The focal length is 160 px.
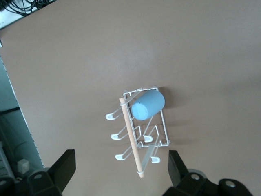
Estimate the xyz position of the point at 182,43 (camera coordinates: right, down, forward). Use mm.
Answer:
(161, -180, 505)

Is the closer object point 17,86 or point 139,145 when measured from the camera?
point 139,145

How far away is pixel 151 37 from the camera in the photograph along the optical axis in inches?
20.87

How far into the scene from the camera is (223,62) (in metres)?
0.479

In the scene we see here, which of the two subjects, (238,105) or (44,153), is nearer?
(238,105)

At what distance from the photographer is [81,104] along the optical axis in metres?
0.700

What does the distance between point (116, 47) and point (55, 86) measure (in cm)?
35.6

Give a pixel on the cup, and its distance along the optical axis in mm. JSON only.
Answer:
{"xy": [147, 104], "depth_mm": 435}

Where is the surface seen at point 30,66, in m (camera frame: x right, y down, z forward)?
(-0.483, -0.160, 0.744)

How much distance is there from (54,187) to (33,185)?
0.020 metres

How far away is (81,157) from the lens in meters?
0.787

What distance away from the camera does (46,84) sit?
0.739 meters

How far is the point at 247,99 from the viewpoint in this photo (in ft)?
1.588

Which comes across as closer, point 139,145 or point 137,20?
point 137,20

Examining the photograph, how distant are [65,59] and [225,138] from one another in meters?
0.688

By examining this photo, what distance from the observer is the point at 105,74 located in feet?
2.050

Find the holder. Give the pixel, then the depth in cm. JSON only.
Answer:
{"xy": [164, 131], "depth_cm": 59.6}

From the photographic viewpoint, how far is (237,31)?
0.449m

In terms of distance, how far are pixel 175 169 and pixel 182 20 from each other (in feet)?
1.599
